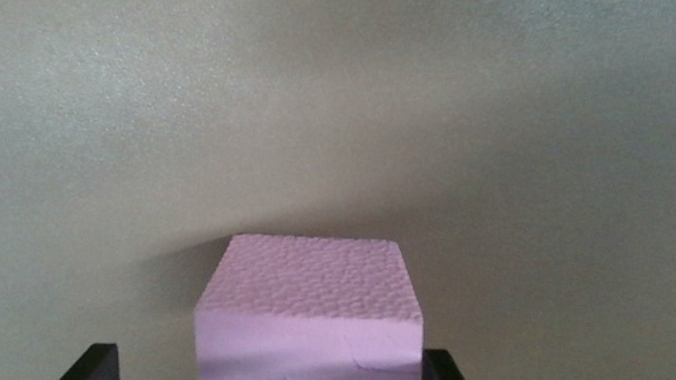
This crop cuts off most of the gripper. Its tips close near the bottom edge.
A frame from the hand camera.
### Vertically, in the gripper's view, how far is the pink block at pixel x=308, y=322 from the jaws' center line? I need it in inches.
up: 1.1

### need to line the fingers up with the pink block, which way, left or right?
right

